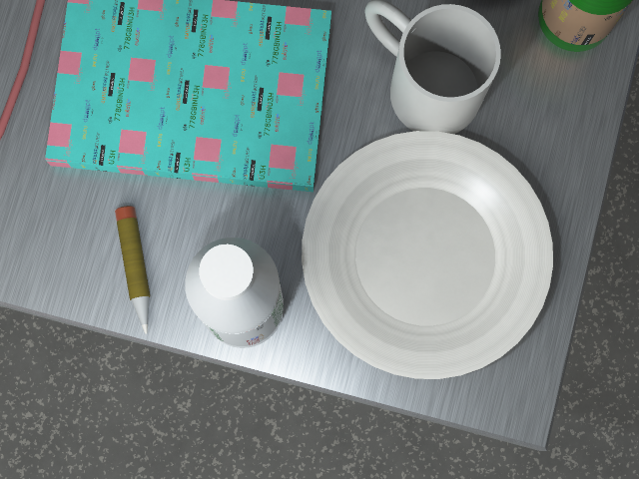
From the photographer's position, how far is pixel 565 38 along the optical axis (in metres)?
0.868

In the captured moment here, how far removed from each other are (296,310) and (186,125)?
151 mm

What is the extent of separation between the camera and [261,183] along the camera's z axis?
85.6cm

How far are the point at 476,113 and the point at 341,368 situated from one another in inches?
8.02

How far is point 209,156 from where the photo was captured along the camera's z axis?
85.3cm

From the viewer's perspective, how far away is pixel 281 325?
2.795 ft

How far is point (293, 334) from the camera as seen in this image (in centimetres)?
85.1

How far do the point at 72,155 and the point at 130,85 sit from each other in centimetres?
6.4

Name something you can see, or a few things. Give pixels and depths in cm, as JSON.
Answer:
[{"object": "book", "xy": [191, 91], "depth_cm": 86.1}, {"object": "mug", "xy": [437, 63], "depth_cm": 88.1}]

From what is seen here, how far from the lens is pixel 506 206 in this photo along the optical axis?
2.808ft

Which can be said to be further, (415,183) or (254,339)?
(415,183)

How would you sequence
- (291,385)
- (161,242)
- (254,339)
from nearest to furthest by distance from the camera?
(254,339) < (161,242) < (291,385)

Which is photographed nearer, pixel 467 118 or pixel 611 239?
pixel 467 118

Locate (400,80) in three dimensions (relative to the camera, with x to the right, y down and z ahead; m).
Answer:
(0.054, -0.105, 0.810)

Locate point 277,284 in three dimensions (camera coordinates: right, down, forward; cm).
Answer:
(-2.5, 2.7, 73.1)

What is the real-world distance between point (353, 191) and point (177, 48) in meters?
0.161

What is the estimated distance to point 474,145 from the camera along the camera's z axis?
0.857m

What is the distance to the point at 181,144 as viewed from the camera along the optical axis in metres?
0.854
